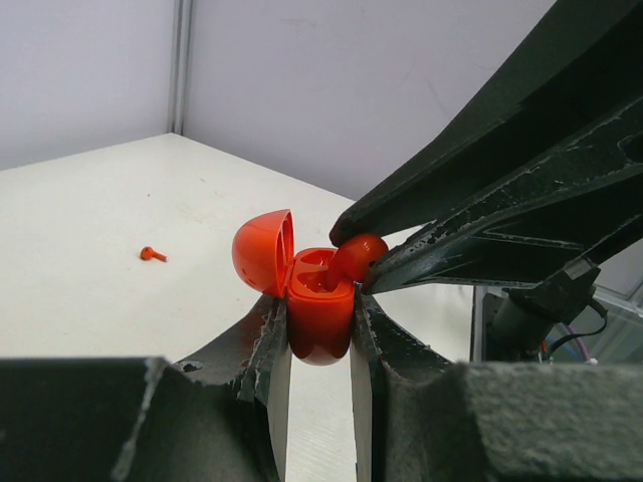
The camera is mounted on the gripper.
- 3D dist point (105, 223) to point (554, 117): 0.54 m
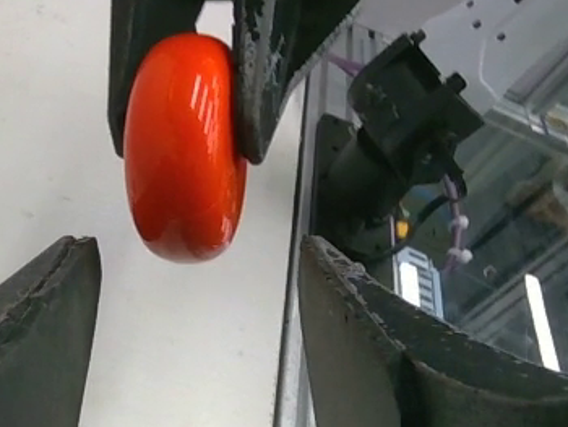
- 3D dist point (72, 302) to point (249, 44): 0.06 m
